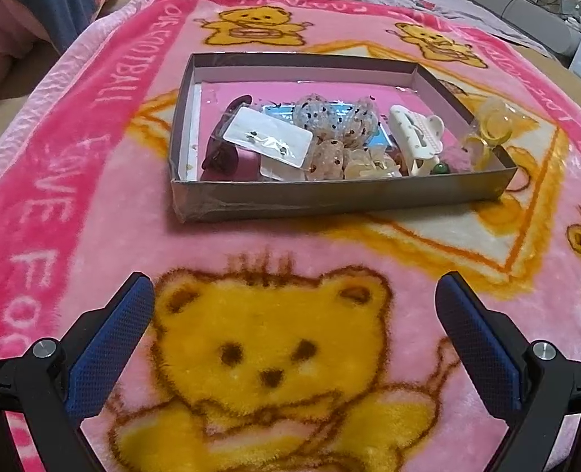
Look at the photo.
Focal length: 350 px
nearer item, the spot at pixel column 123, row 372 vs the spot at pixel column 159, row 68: spot at pixel column 123, row 372
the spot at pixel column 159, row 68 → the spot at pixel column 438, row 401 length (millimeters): 461
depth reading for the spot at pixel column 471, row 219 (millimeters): 279
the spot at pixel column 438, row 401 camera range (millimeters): 176
